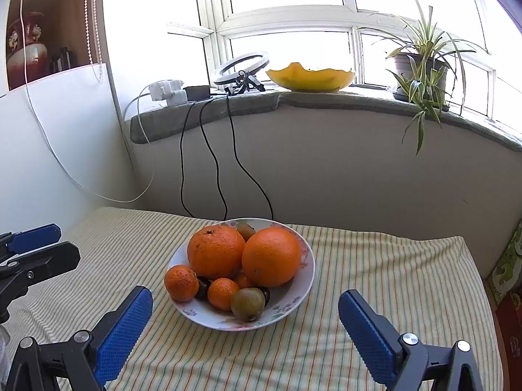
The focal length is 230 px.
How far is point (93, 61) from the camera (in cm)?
39.8
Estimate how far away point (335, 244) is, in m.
0.305
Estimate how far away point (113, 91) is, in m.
0.486
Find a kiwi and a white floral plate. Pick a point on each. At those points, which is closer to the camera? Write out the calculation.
Kiwi: at (247, 304), depth ≈ 20.1 cm
White floral plate: at (286, 299), depth ≈ 22.6 cm
Depths: 20.1 < 22.6
Closer: kiwi
